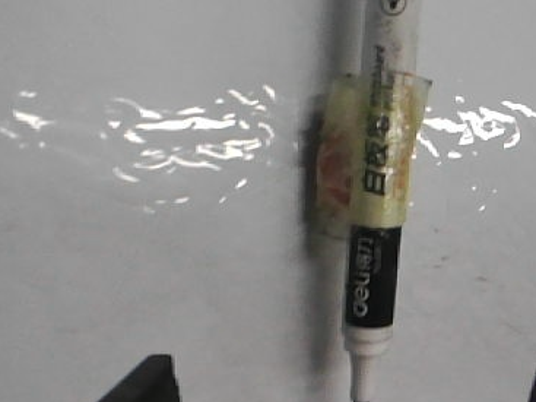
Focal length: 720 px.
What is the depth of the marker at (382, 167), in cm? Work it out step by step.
Actual span ≈ 1.3 cm
Endpoints: (354, 165), (408, 170)
Span in the image = √((408 − 354)² + (170 − 165)²) = 54 px
Depth = focal length × actual span / span in the image = 720 × 1.3 / 54 = 17.3 cm
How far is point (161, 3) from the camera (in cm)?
18.5
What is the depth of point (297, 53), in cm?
20.3
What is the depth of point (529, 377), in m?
0.264
